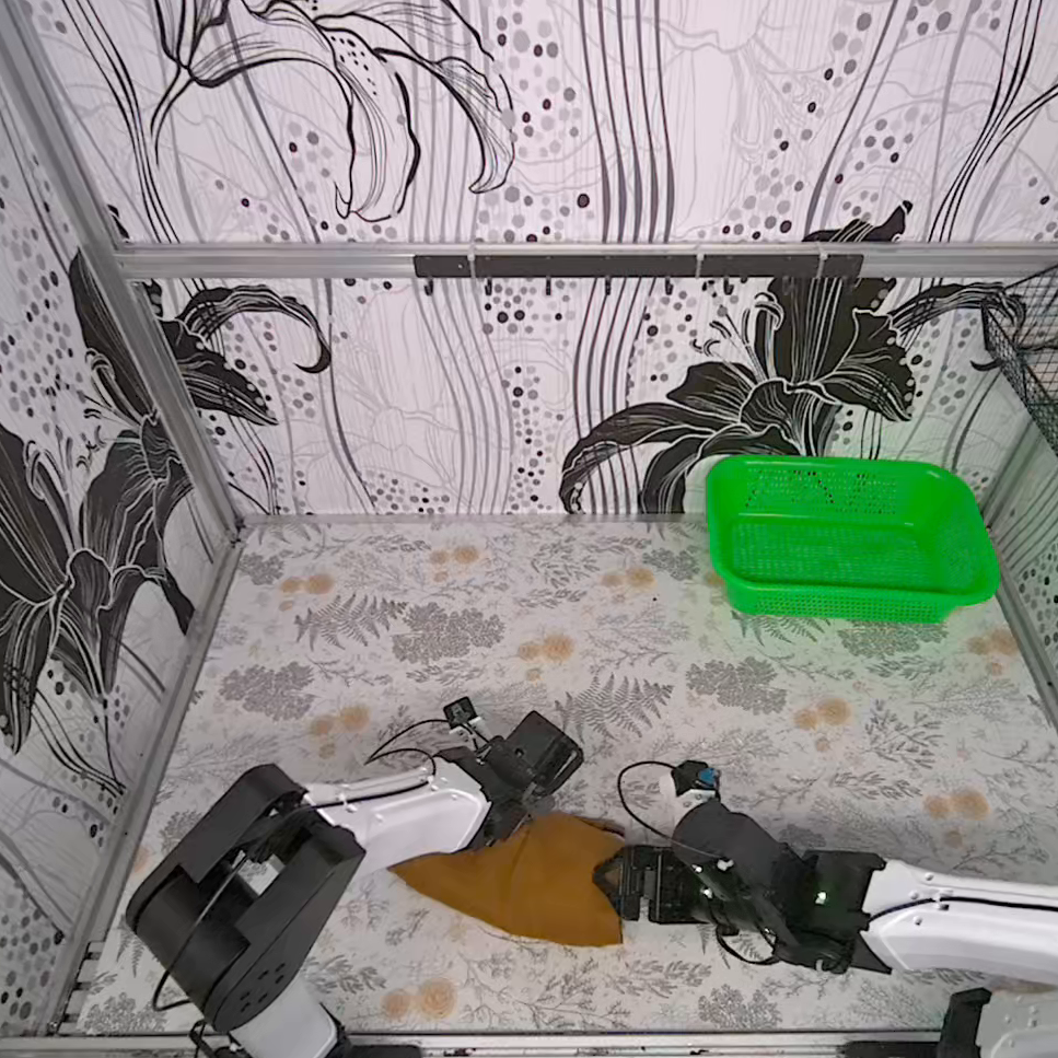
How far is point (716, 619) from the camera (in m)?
1.116
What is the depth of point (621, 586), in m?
1.158
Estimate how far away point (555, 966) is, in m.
0.828
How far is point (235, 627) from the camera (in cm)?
111.2
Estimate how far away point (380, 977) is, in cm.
82.3
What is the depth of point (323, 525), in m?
1.235
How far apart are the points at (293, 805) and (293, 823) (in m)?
0.011
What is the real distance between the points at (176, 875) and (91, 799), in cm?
56.4
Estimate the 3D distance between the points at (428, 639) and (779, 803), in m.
0.503
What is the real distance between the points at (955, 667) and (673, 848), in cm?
60.1
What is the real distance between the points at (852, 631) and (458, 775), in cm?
66.3
